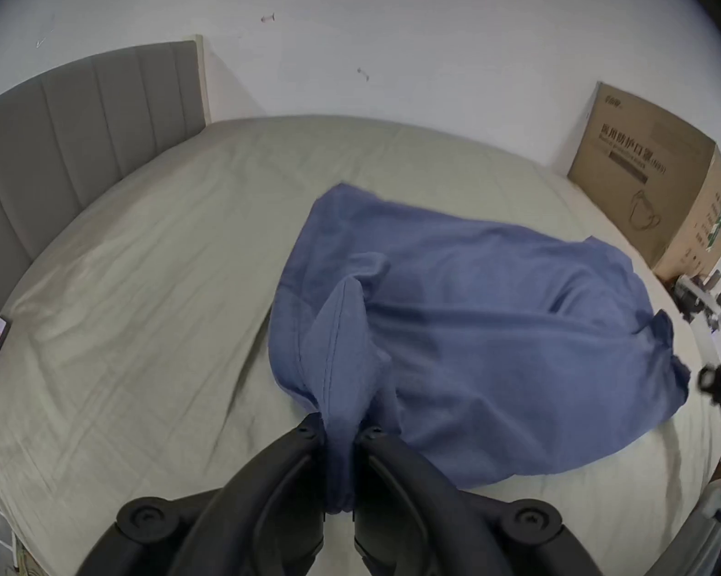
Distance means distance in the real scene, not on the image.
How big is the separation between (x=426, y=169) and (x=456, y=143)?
0.372 m

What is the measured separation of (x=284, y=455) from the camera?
6.9cm

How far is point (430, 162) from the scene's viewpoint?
0.505 metres

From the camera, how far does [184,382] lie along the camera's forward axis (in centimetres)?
15.3

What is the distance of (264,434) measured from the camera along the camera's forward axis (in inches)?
5.52

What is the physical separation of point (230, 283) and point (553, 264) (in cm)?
39.0

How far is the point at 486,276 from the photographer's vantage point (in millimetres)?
259

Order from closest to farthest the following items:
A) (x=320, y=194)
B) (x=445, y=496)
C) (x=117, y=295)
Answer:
(x=445, y=496) → (x=117, y=295) → (x=320, y=194)

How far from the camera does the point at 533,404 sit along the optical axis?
0.159 m

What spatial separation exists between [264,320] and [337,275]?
76mm

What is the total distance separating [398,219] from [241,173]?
0.288 meters

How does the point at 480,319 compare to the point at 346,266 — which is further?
the point at 346,266

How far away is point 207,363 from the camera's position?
16.7 cm

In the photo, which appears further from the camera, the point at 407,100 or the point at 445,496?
the point at 407,100

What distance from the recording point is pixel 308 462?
7.0 cm

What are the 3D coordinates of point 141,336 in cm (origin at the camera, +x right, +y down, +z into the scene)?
(-19.1, 4.0, 17.1)

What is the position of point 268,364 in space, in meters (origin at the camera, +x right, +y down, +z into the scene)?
(-0.066, 0.055, 0.174)

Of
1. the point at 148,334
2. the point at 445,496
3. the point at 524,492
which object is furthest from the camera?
the point at 148,334

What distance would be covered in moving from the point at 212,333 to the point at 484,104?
1.072 metres

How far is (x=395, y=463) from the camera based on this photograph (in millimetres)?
68

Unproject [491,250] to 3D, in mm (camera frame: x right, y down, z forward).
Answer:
(162, -48, 297)

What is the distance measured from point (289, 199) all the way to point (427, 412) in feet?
0.998

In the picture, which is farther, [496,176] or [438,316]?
[496,176]
